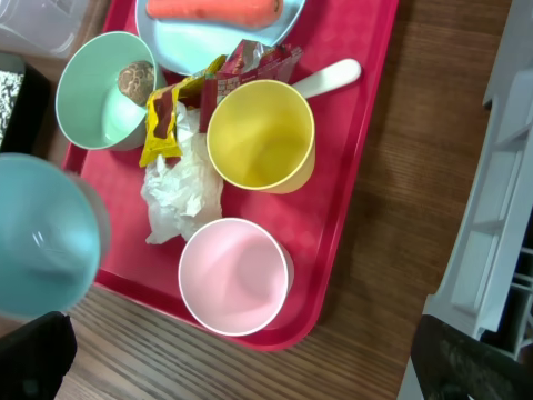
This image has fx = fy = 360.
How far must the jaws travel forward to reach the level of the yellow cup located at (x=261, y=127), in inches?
8.6
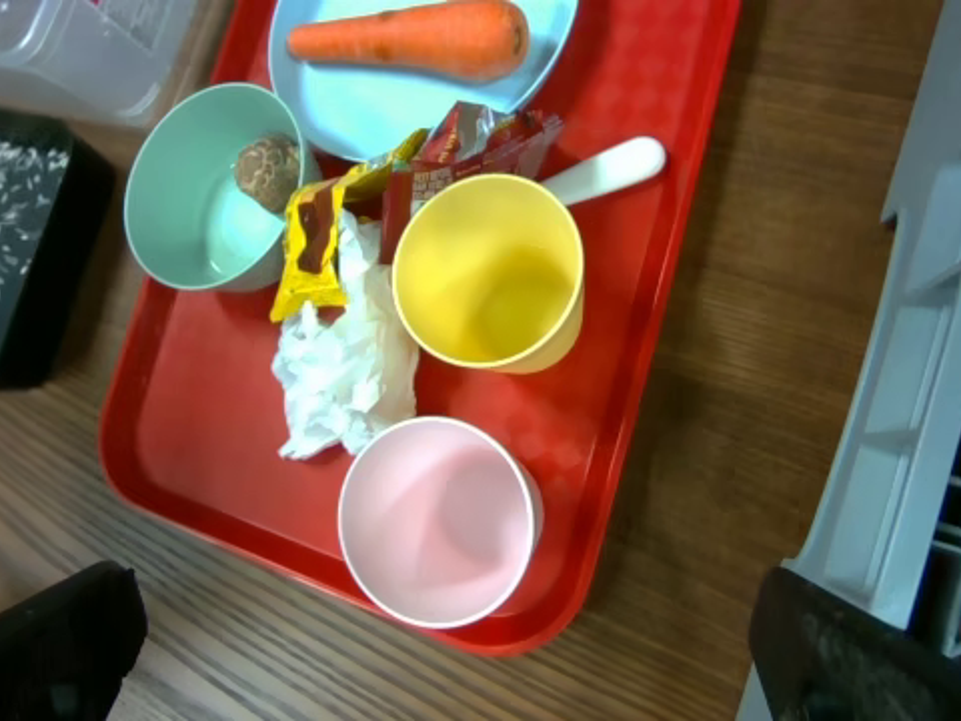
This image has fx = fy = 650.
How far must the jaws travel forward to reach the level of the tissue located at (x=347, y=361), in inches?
7.8
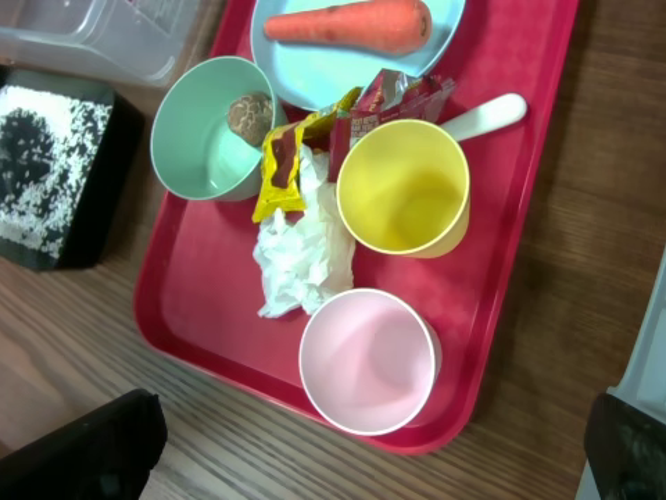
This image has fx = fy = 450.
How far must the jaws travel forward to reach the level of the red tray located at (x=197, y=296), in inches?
10.2
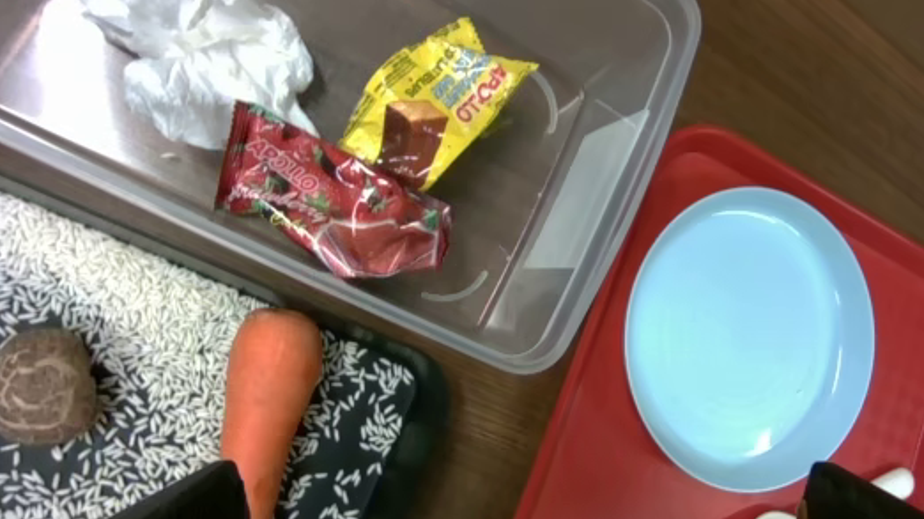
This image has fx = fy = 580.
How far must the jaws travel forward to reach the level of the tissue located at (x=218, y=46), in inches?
7.7
